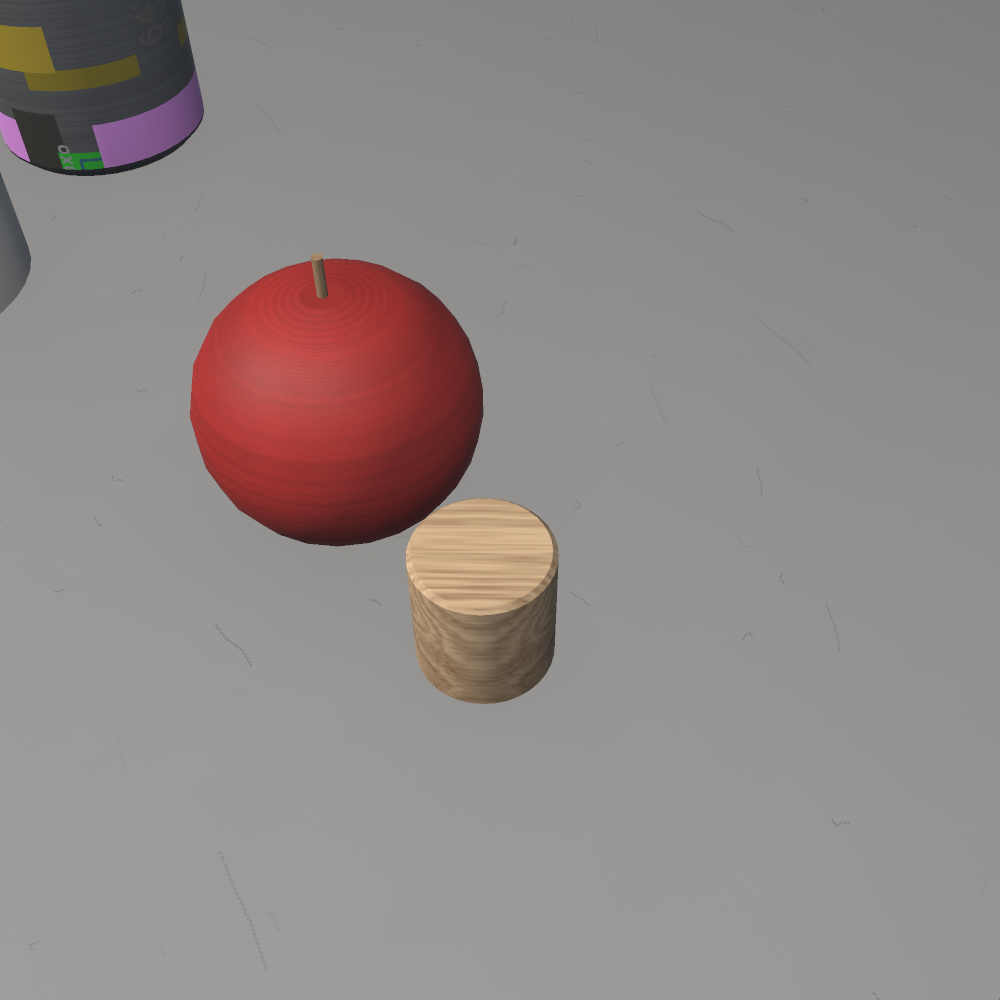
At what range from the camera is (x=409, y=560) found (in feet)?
0.783

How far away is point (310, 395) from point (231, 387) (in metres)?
0.019

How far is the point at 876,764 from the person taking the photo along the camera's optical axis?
0.801 ft

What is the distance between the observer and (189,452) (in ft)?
1.022

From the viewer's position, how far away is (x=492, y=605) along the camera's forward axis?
230mm

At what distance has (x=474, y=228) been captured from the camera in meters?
0.384

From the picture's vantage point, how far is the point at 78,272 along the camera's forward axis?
1.211 ft

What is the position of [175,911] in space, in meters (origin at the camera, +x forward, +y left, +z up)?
(0.224, 0.064, -0.082)

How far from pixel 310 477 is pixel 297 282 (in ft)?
0.151

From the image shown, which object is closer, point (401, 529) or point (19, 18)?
point (401, 529)

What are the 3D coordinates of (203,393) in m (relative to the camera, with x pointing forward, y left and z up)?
(0.255, 0.067, 0.024)

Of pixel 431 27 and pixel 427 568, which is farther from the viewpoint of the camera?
pixel 431 27

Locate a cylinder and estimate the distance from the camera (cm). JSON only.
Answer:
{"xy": [483, 599], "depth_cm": 23.1}

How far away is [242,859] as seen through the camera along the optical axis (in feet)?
0.757

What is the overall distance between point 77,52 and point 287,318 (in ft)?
0.619

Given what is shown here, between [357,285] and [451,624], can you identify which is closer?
[451,624]

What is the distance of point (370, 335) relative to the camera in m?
0.247
